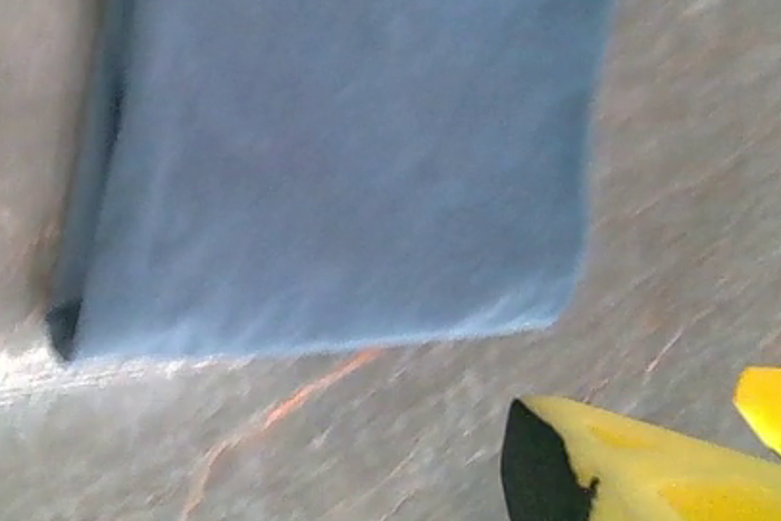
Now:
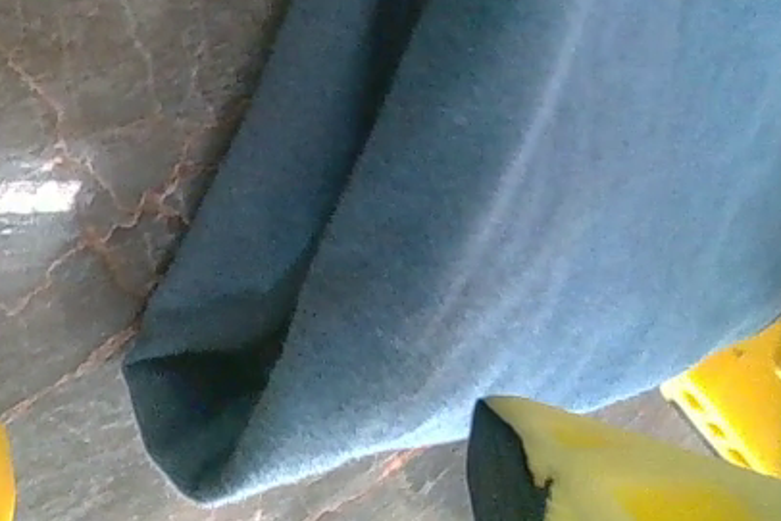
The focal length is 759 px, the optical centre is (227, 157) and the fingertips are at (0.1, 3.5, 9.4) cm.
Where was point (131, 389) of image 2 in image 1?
[48, 335]
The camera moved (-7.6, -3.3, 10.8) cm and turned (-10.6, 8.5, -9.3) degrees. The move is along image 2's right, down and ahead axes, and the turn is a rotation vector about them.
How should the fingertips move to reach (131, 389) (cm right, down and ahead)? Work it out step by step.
Same point in image 1: (48, 335)
Lens distortion: small
With the camera's turn undone = (48, 335) rotated by (10.6, -8.5, 9.3) degrees = (-87, 156)
Parallax in y = 156 − 389 = -233 px
Pixels from centre = 156 − 157 = -1 px
Depth = (focal length × move down − pixels from centre × move ahead) ÷ parallax = (759 × (-3.3) − (-1) × 10.8) ÷ (-233) = (-2504.7 − (-10.8)) ÷ (-233) = -2493.9 ÷ (-233) = 10.7 cm
Right of the camera = (x − centre x) × depth ÷ focal length = (131 − 227) × 10.7 ÷ 759 = -1.4 cm
Down from the camera = (y − centre y) × depth ÷ focal length = (389 − 157) × 10.7 ÷ 759 = 3.3 cm
Offset = (right, down, depth) − fingertips = (-1.4, 3.3, 10.7) − (0.1, 3.5, 9.4) = (-1.5, -0.2, 1.3) cm
Between the fingers? maybe
